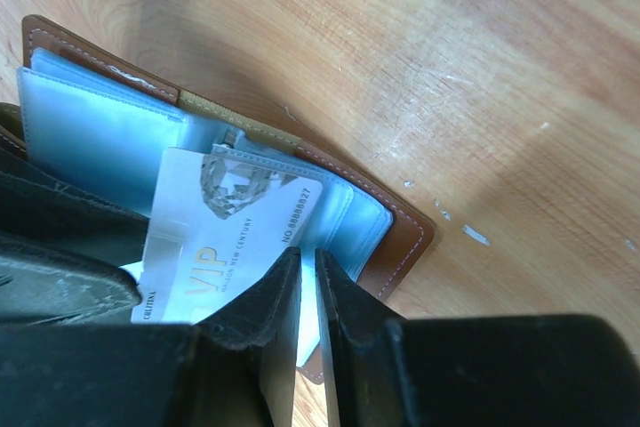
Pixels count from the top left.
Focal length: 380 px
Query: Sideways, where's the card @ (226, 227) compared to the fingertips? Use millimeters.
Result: left: 25 mm
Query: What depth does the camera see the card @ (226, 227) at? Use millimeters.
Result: ~134 mm
